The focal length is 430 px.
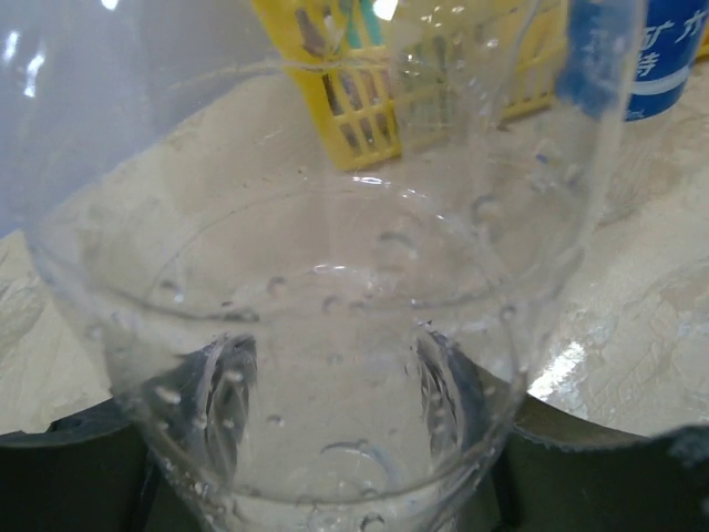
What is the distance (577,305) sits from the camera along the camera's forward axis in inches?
11.33

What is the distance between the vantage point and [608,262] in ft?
0.986

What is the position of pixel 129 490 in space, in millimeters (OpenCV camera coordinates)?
(-36, 35, 67)

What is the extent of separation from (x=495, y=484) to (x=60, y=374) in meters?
0.399

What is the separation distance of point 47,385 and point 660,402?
1.459 ft

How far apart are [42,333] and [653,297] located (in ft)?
1.624

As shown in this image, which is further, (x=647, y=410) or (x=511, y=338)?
(x=511, y=338)

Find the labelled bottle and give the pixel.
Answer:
(665,67)

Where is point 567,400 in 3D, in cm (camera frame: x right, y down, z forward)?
(12.2, 7.8, 25.5)

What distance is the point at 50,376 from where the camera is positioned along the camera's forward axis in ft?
1.174

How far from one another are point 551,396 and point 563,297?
2.80 inches

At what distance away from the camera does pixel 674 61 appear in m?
0.219

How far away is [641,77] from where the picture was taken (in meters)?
0.225

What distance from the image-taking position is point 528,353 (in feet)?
0.928

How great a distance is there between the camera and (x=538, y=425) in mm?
73

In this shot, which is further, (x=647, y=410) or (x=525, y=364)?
(x=525, y=364)

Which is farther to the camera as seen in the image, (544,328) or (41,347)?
(41,347)

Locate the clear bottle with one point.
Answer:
(332, 277)

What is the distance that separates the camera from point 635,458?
0.133 feet

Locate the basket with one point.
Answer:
[360, 122]
